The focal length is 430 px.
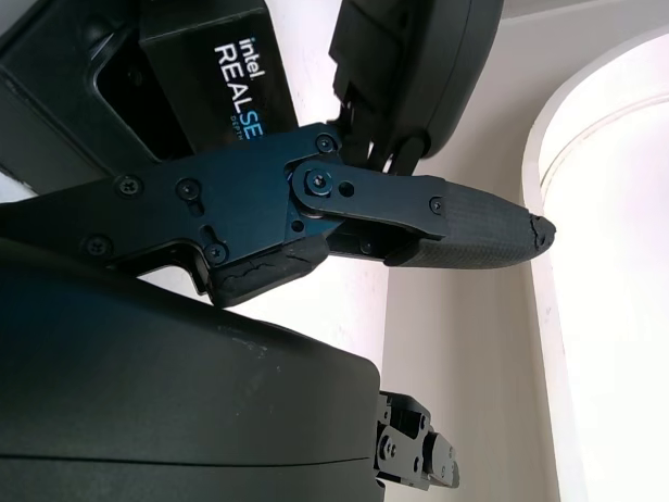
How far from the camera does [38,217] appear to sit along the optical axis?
7.1 centimetres

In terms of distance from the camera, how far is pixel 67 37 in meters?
0.144

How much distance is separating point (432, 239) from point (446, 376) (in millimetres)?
614

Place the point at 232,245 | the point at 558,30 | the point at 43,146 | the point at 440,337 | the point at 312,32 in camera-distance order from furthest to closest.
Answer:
the point at 558,30 → the point at 440,337 → the point at 312,32 → the point at 43,146 → the point at 232,245

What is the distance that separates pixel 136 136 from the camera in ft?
0.553

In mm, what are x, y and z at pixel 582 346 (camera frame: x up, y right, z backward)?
(-137, 357, -599)

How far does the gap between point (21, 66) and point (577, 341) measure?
0.677 m

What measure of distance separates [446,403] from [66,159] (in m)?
0.615

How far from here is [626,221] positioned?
65.8 centimetres

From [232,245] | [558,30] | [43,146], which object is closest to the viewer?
[232,245]

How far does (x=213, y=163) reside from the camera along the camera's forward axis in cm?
8.3

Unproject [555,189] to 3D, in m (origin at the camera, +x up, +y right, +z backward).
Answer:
(0.105, 0.380, -0.722)

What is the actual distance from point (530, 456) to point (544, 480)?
37mm

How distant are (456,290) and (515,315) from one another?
100mm

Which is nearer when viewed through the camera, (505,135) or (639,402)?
(639,402)

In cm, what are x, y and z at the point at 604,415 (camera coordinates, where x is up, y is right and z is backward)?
(-22.0, 36.1, -55.4)

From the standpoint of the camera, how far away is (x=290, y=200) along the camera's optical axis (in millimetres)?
88

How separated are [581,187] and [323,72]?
47.7 cm

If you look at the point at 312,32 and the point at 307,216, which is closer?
the point at 307,216

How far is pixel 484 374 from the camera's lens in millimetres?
637

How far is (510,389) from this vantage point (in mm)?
615

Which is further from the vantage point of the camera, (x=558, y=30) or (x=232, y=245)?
(x=558, y=30)

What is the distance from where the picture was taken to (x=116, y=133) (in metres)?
0.161
